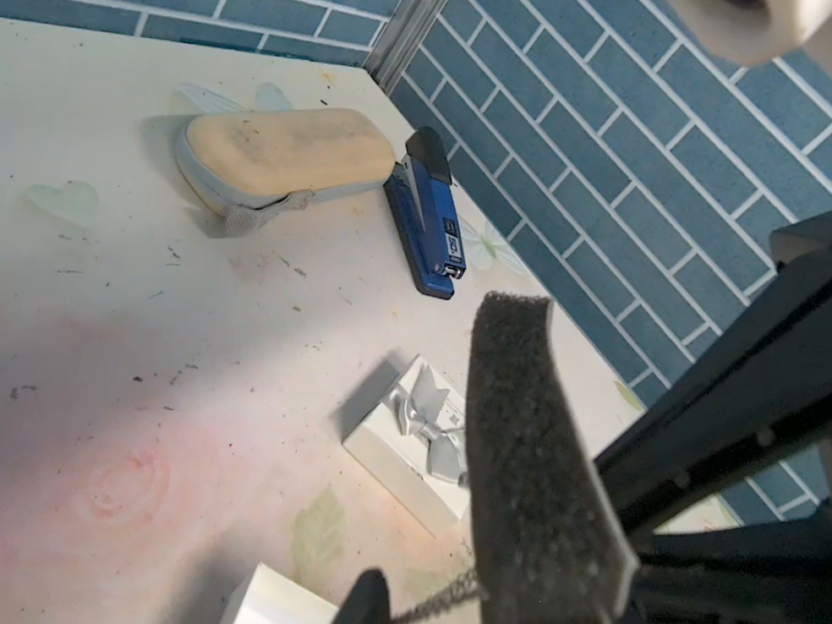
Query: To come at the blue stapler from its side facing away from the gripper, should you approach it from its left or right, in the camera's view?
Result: left
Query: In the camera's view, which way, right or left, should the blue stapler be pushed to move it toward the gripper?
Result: right
